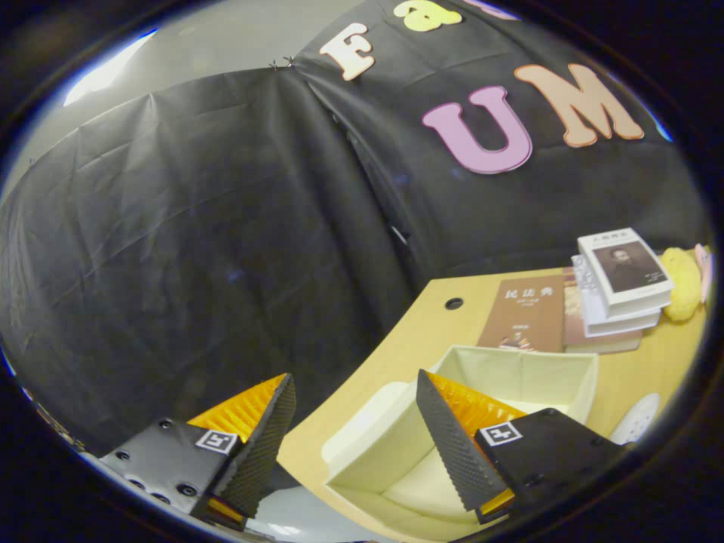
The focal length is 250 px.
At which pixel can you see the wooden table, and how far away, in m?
(396, 339), 0.698 m

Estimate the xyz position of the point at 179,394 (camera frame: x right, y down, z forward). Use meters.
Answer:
(-0.504, 0.385, 0.460)

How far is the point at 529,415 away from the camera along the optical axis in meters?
0.064

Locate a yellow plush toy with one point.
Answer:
(683, 283)

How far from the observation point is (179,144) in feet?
1.755

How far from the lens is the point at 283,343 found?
690mm

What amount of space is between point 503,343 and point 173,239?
83.5 cm

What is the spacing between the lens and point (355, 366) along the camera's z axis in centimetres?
83.0

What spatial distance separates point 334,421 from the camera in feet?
1.646

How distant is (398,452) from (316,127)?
1.173 metres

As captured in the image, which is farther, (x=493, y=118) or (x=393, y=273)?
(x=393, y=273)

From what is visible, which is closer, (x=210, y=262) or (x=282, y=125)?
(x=210, y=262)

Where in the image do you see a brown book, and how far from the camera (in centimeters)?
(524, 312), 43.6 centimeters

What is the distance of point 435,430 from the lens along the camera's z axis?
0.094m

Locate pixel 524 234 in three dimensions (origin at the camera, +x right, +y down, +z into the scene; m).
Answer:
(0.568, -0.152, 0.725)

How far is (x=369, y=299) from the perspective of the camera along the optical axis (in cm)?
94.5

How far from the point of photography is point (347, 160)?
896 millimetres

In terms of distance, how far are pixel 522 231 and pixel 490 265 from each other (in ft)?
0.685

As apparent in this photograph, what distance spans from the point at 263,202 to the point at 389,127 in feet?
1.951

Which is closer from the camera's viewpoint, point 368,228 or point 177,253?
point 177,253
